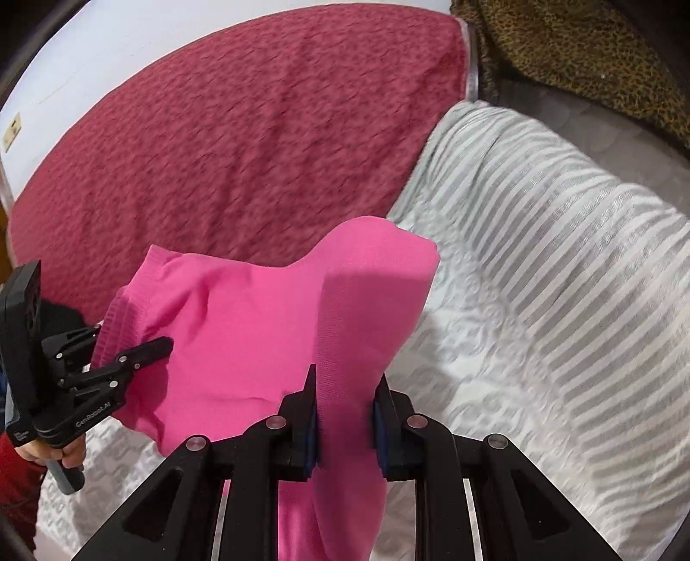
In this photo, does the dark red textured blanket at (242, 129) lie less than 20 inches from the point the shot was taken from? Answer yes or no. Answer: Yes.
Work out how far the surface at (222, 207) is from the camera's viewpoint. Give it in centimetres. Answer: About 39.3 centimetres.
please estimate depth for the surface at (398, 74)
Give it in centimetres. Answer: About 29.2 centimetres.
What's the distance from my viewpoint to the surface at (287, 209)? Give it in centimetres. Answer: About 39.9 centimetres.
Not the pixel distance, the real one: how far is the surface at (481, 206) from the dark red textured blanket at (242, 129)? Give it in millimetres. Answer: About 361 millimetres.
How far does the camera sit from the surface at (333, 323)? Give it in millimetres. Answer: About 90 millimetres.
